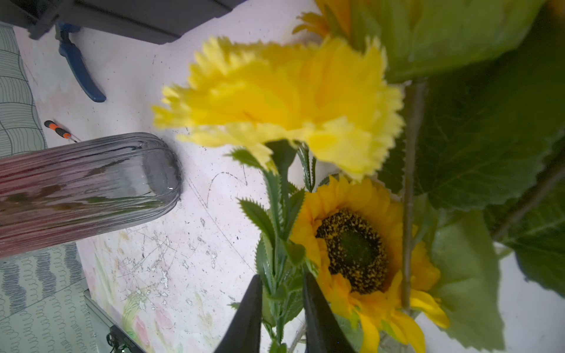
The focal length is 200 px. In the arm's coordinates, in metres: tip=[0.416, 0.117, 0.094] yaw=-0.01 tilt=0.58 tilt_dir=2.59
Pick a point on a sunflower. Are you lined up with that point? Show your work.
Sunflower: pixel (348, 226)
Where the gripper would land: (327, 223)
Error right in the picture ~ 0.022 m
Error up in the picture ~ 0.015 m
Picture right, in the arm's axes = (cos(yaw), sin(yaw)) = (cos(-0.01), sin(-0.01)) = (1.000, -0.010)
Picture up, in the arm's axes = (-sin(yaw), cos(yaw)) = (0.010, 1.000)
Move = error right * picture right + error up * picture up = 0.022 * (1.000, -0.010) + 0.015 * (0.010, 1.000) = (0.022, 0.015) m
Goal = tip + move = (0.416, 0.117) + (0.022, 0.015) = (0.438, 0.132) m
Length of the move = sqrt(0.022**2 + 0.015**2) = 0.027 m
Lined up (within 0.02 m)? 0.027 >= 0.02, so no
